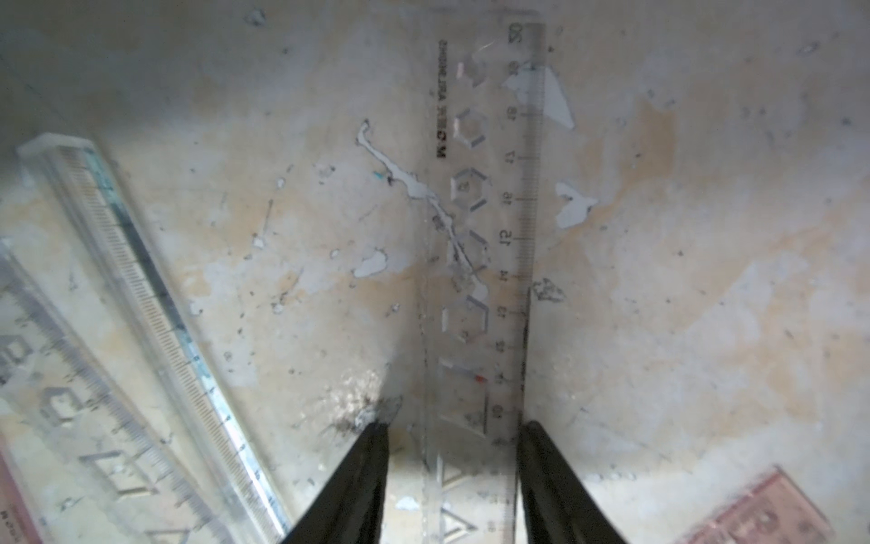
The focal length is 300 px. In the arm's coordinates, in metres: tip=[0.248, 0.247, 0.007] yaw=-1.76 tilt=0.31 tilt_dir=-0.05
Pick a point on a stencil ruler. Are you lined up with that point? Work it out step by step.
Stencil ruler: pixel (487, 59)
Going straight down, the gripper lands at: (449, 433)
Offset right in the image ≈ 0.010 m
Offset up in the image ≈ 0.102 m
Image right, in the arm's axes = (cos(yaw), sin(yaw)) = (cos(-1.76), sin(-1.76)) = (-0.188, -0.982)
Image up, in the arm's axes = (-sin(yaw), cos(yaw)) = (0.982, -0.188)
Move = offset right × image right + offset up × image up = 0.010 × (-0.188, -0.982) + 0.102 × (0.982, -0.188) = (0.098, -0.029) m
Goal = tip + move = (0.248, 0.247) + (0.098, -0.029) = (0.346, 0.218) m
Distance to move = √(0.098² + (-0.029)²) = 0.102 m
Lined up (within 0.02 m)? 0.102 ≥ 0.02, so no
